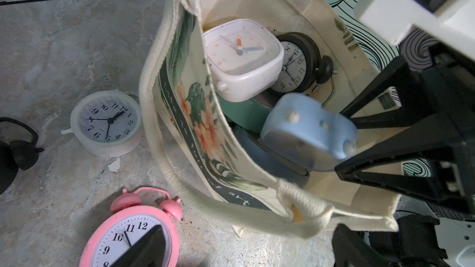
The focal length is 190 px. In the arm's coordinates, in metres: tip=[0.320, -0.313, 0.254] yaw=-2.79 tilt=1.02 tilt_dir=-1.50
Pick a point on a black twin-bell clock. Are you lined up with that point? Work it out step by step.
Black twin-bell clock: pixel (297, 65)
Going straight down, the gripper lands at: (182, 230)
Gap right in the picture ≈ 0.100 m
Gap up in the picture ≈ 0.191 m
Picture right, in the arm's axes = (cos(yaw), sin(yaw)) = (cos(-2.79), sin(-2.79)) = (-0.939, -0.344)
Picture up, in the arm's axes = (-sin(yaw), cos(yaw)) = (0.344, -0.939)
Move = gap right × picture right + gap up × picture up = 0.100 × (-0.939, -0.344) + 0.191 × (0.344, -0.939) = (-0.028, -0.214) m
Target = tip + move = (0.320, -0.313) + (-0.028, -0.214) = (0.292, -0.527) m
Distance to move = √((-0.028)² + (-0.214)²) = 0.216 m
Lined up (within 0.02 m)? 0.216 ≥ 0.02, so no
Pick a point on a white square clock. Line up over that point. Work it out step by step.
White square clock: pixel (242, 59)
Going straight down, the gripper lands at: (182, 230)
Gap right in the picture ≈ 0.016 m
Gap up in the picture ≈ 0.166 m
Picture right, in the arm's axes = (cos(yaw), sin(yaw)) = (cos(-2.79), sin(-2.79)) = (-0.939, -0.344)
Picture up, in the arm's axes = (-sin(yaw), cos(yaw)) = (0.344, -0.939)
Move = gap right × picture right + gap up × picture up = 0.016 × (-0.939, -0.344) + 0.166 × (0.344, -0.939) = (0.042, -0.161) m
Target = tip + move = (0.320, -0.313) + (0.042, -0.161) = (0.362, -0.474) m
Distance to move = √(0.042² + (-0.161)²) = 0.166 m
Lined up to begin with (within 0.02 m)? 0.166 ≥ 0.02, so no
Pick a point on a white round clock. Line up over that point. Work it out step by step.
White round clock: pixel (106, 123)
Going straight down, the gripper lands at: (182, 230)
Gap right in the picture ≈ -0.132 m
Gap up in the picture ≈ 0.127 m
Picture right, in the arm's axes = (cos(yaw), sin(yaw)) = (cos(-2.79), sin(-2.79)) = (-0.939, -0.344)
Picture up, in the arm's axes = (-sin(yaw), cos(yaw)) = (0.344, -0.939)
Move = gap right × picture right + gap up × picture up = -0.132 × (-0.939, -0.344) + 0.127 × (0.344, -0.939) = (0.168, -0.074) m
Target = tip + move = (0.320, -0.313) + (0.168, -0.074) = (0.488, -0.387) m
Distance to move = √(0.168² + (-0.074)²) = 0.184 m
Lined up to begin with (within 0.02 m)? 0.184 ≥ 0.02, so no
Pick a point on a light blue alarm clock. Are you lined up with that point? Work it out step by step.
Light blue alarm clock: pixel (310, 131)
Going straight down, the gripper lands at: (182, 230)
Gap right in the picture ≈ 0.078 m
Gap up in the picture ≈ 0.079 m
Picture right, in the arm's axes = (cos(yaw), sin(yaw)) = (cos(-2.79), sin(-2.79)) = (-0.939, -0.344)
Picture up, in the arm's axes = (-sin(yaw), cos(yaw)) = (0.344, -0.939)
Move = gap right × picture right + gap up × picture up = 0.078 × (-0.939, -0.344) + 0.079 × (0.344, -0.939) = (-0.046, -0.101) m
Target = tip + move = (0.320, -0.313) + (-0.046, -0.101) = (0.274, -0.414) m
Distance to move = √((-0.046)² + (-0.101)²) = 0.111 m
Lined up (within 0.02 m)? 0.111 ≥ 0.02, so no
